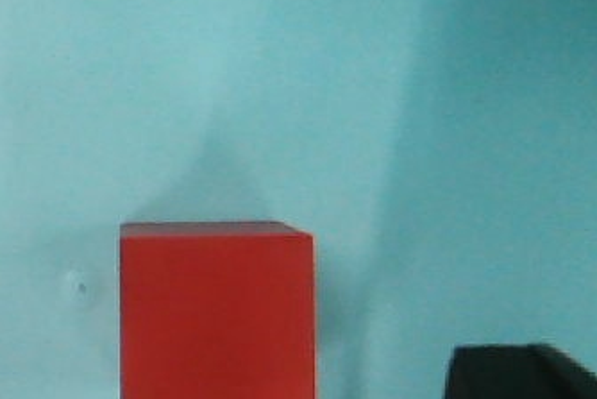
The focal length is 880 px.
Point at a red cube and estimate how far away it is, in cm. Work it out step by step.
Position in the image: (217, 297)
Endpoints: (122, 330), (314, 327)
Size in pixels = sqrt((314 - 122)**2 + (330 - 327)**2) = 192 px
True size ~ 3.4 cm
Distance from the camera = focal length * true size / size in pixels = 880 * 3.4 / 192 = 15.6 cm
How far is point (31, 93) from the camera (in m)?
0.187
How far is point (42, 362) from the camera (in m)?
0.188
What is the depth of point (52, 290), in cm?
18.8
